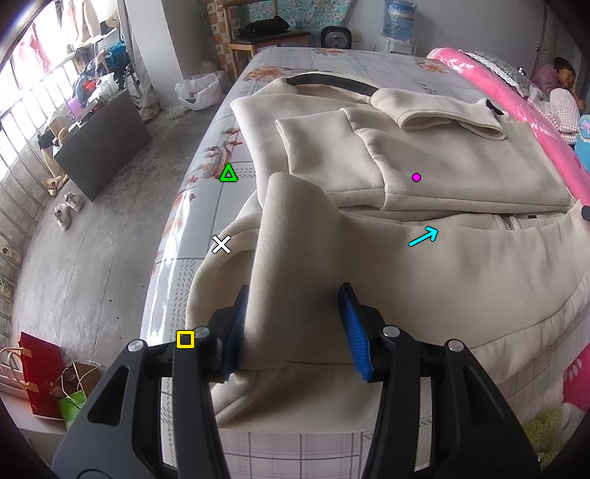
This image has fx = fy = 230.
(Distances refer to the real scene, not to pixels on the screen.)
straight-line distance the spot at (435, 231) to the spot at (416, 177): 4.5 cm
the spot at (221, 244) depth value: 13.5 cm
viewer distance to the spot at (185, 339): 7.0 cm
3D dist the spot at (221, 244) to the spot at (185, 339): 7.3 cm
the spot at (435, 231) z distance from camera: 13.4 cm
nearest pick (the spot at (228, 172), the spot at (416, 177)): the spot at (416, 177)
